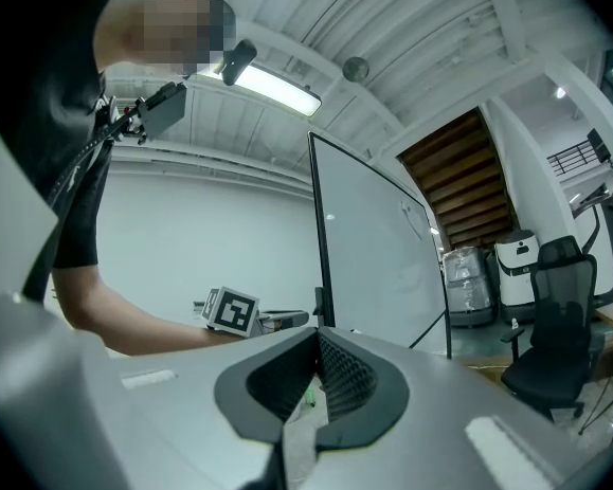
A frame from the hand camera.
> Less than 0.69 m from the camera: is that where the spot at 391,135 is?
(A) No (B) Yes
A
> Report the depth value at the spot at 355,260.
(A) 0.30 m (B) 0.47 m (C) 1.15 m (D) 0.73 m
B
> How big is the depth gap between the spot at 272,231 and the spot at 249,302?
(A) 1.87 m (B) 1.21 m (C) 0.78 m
A
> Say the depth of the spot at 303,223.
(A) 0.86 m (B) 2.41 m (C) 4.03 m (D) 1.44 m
B
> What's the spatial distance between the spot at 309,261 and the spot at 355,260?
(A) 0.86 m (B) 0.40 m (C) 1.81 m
C
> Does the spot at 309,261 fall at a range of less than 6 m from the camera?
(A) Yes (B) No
A
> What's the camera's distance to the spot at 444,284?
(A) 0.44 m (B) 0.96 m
B
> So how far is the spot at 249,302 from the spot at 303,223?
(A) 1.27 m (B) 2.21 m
B
